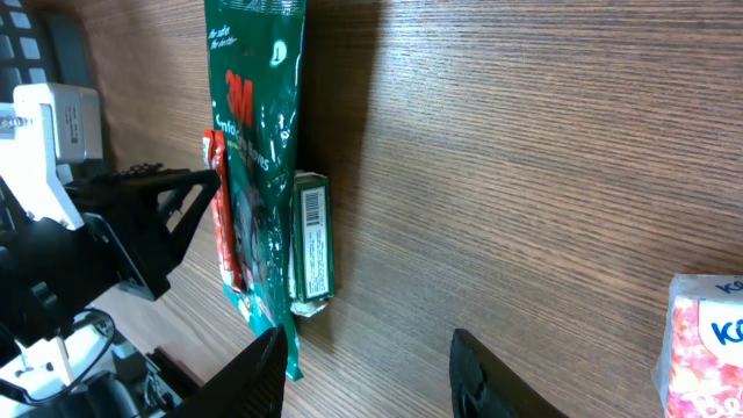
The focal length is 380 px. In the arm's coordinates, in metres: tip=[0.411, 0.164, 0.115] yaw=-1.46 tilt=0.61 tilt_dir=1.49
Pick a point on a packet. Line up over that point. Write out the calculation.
Packet: pixel (253, 27)
Where the gripper would land: (508, 213)
Offset right in the picture ≈ -0.153 m
Offset up in the picture ≈ 0.096 m
Picture right, in the arm's axes = (cos(yaw), sin(yaw)) = (cos(-1.46), sin(-1.46)) = (0.111, -0.994)
Picture up, in the arm's axes = (-sin(yaw), cos(yaw)) = (0.994, 0.111)
Move = offset right × picture right + offset up × picture up = -0.153 × (0.111, -0.994) + 0.096 × (0.994, 0.111) = (0.078, 0.163) m
Target = tip + move = (0.411, 0.164) + (0.078, 0.163) = (0.489, 0.327) m
Length of the move = √(0.078² + 0.163²) = 0.181 m
Lined up before moving (within 0.02 m)? 0.181 ≥ 0.02, so no
